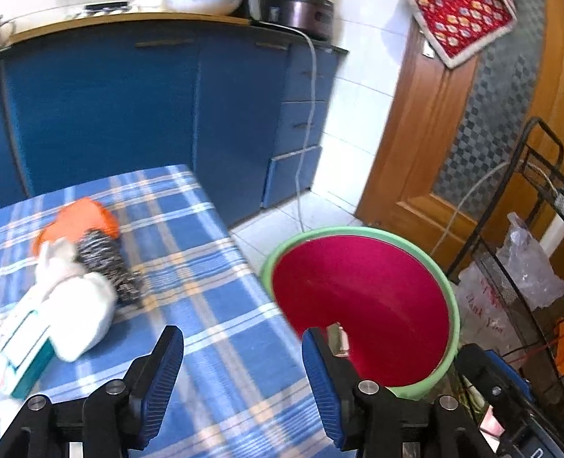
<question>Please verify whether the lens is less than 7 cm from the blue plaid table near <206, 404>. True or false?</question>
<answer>False</answer>
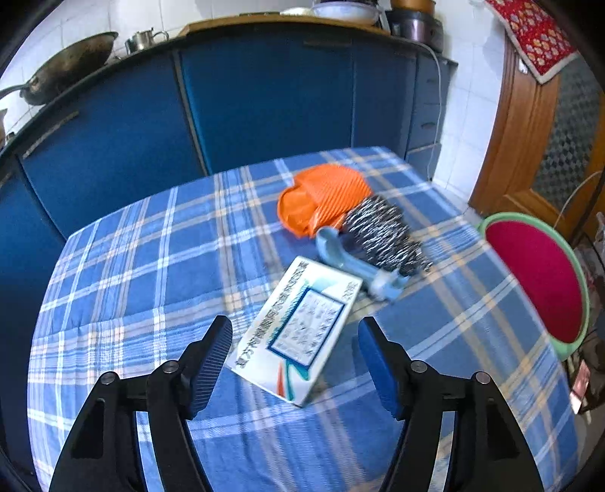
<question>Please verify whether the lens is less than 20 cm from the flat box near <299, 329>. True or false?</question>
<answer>True</answer>
